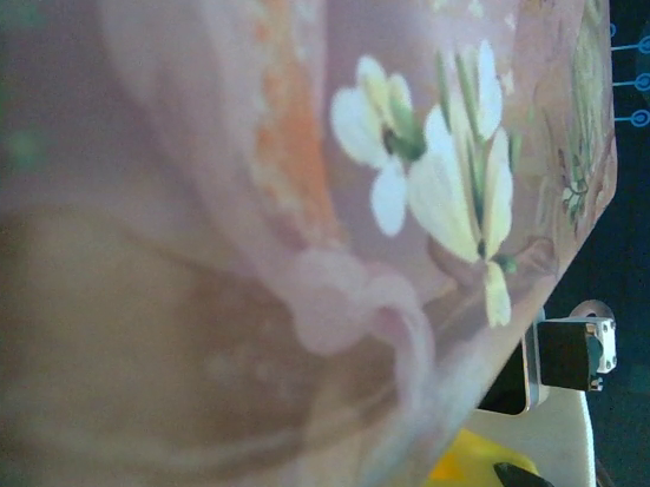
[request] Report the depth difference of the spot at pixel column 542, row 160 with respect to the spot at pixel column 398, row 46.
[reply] 3.4 cm
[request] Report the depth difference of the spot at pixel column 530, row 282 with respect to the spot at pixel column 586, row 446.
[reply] -7.4 cm
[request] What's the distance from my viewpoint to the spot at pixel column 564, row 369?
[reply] 15.9 cm
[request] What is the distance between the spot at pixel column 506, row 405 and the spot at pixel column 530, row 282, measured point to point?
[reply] 9.5 cm
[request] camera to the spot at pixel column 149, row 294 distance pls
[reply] 3.8 cm
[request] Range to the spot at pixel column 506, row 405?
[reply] 16.5 cm
